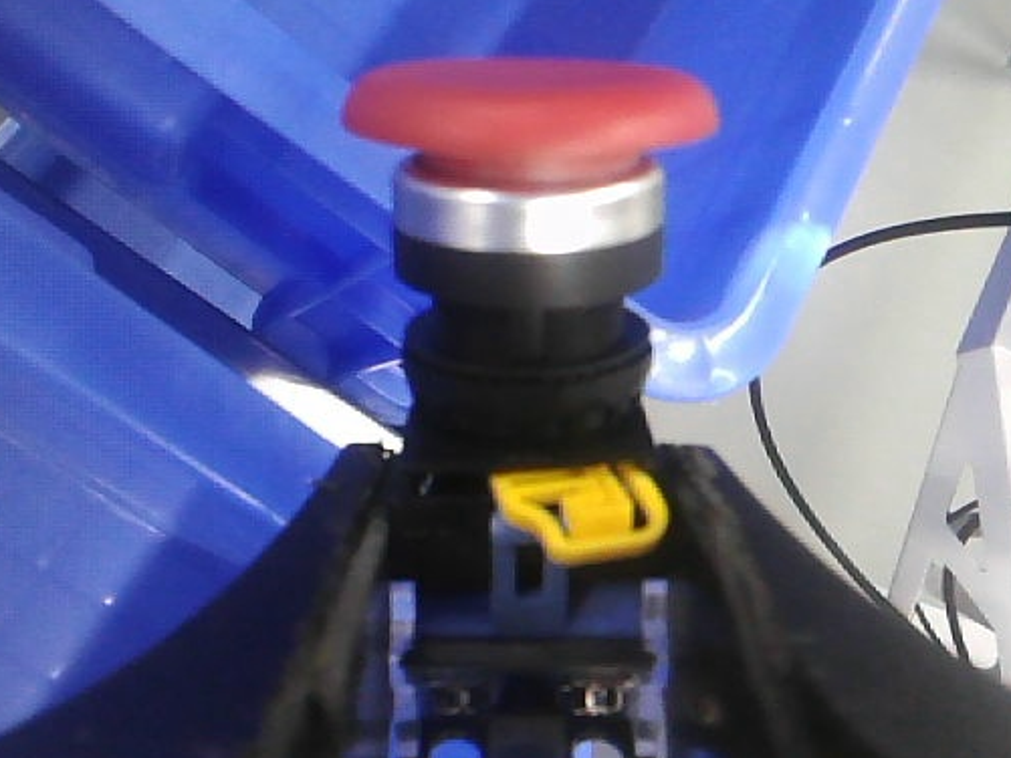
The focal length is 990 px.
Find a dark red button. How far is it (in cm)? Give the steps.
Location: (495, 121)
Opposite edges: (346, 124), (717, 124)
Size in the image = 717 − 346 = 371 px
True size ≈ 3.9 cm
Distance from the camera = focal length × true size / size in the image = 990 × 3.9 / 371 = 10.4 cm
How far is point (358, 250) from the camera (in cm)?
21.3
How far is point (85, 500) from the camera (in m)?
0.286
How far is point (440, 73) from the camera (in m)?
0.106
